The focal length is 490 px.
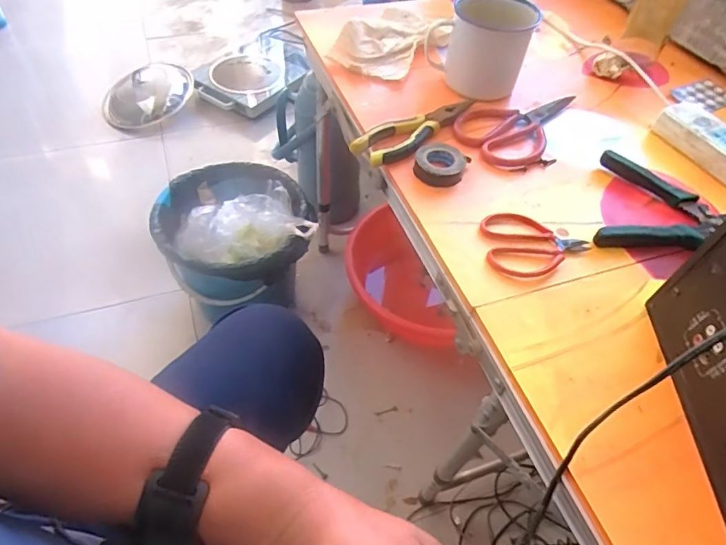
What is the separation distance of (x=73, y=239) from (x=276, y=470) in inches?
53.58

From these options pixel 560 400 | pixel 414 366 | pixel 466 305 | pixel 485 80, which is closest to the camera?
pixel 560 400

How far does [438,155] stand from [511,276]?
169 millimetres

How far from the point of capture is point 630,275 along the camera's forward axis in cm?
46.6

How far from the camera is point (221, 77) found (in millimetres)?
1495

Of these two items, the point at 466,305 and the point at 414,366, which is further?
the point at 414,366

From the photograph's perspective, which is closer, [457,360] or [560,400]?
[560,400]

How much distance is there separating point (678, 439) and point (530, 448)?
10.8cm

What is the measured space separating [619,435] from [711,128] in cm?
40.2

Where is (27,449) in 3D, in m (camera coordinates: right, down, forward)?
(-0.192, 0.101, 0.273)

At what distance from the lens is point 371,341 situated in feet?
3.384

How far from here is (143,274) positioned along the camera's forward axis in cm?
144.8

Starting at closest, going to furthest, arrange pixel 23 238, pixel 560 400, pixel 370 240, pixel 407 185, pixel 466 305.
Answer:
pixel 560 400 → pixel 466 305 → pixel 407 185 → pixel 370 240 → pixel 23 238

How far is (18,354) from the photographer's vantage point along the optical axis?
0.273 meters

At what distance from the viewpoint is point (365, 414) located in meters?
0.929

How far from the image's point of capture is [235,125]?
4.789 feet

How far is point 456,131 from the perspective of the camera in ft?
1.921

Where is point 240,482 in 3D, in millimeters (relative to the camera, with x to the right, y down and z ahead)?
(-71, 121, 279)

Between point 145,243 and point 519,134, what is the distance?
1198mm

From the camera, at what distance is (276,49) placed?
5.541 feet

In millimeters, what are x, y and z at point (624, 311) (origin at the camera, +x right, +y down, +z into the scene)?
(235, 35, 442)

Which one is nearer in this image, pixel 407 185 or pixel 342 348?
pixel 407 185

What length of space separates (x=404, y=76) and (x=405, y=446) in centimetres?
62.6
